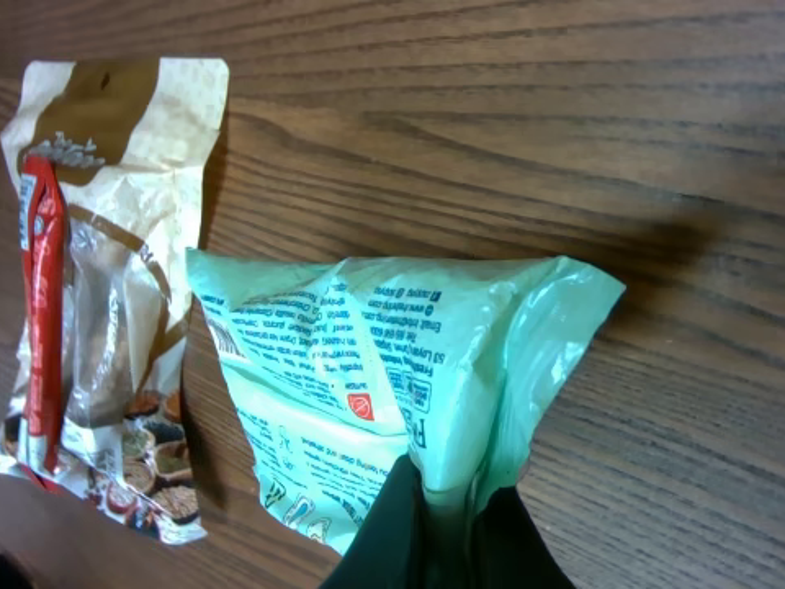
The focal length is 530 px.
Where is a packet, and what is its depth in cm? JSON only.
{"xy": [112, 131], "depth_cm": 22.8}
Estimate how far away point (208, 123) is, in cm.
20.9
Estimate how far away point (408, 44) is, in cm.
16.3
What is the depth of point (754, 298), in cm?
12.7
